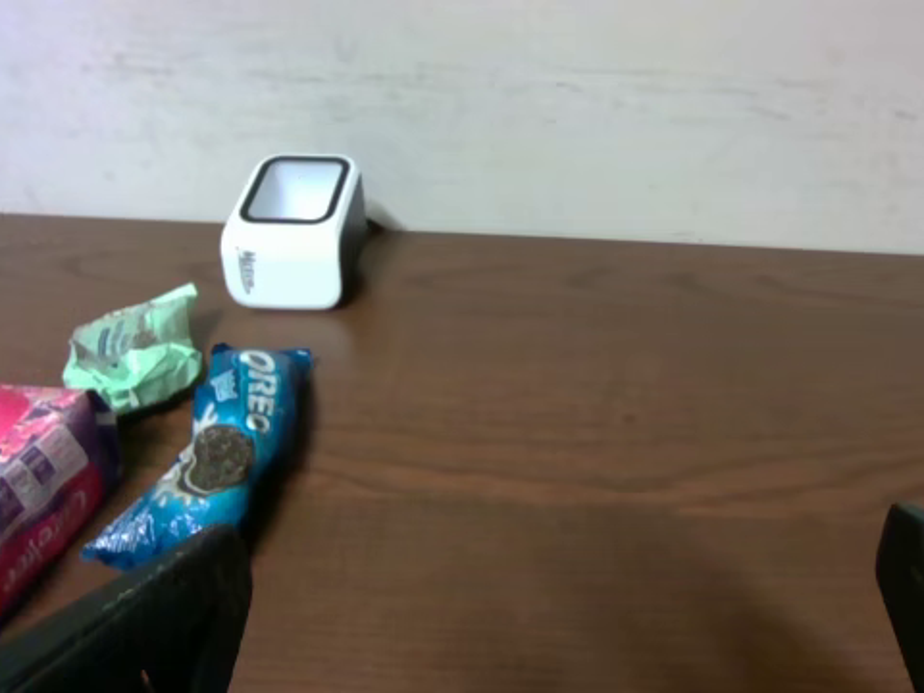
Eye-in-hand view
Prompt: If the robot turns its camera a little to the right, does the blue Oreo pack move toward the middle of the view?
Response: no

Prompt: Sorting detections by x descending, would the blue Oreo pack come before or after an object sitting exactly at the image centre?
Response: after

